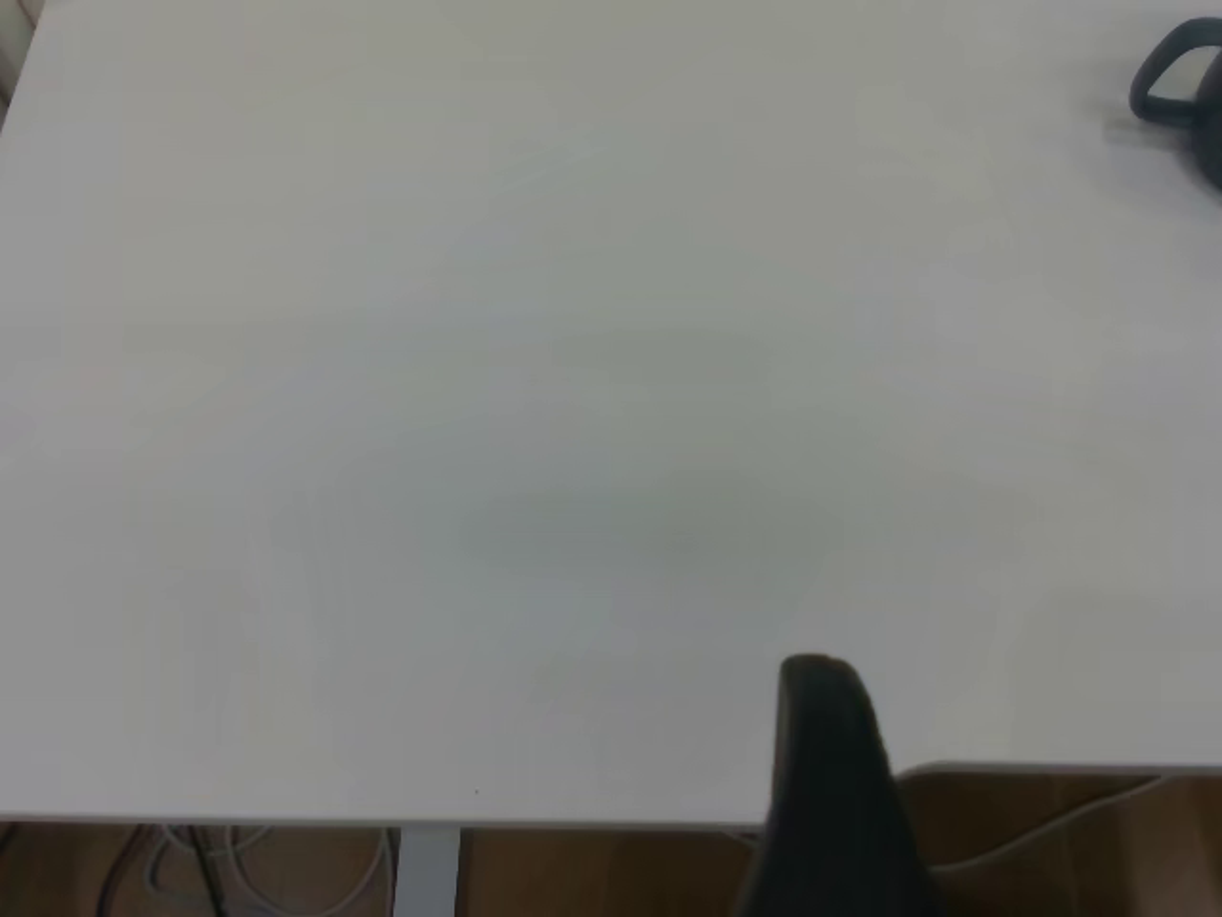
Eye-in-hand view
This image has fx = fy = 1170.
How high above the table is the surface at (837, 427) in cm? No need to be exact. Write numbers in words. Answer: Zero centimetres
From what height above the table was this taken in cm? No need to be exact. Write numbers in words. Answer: Forty-six centimetres
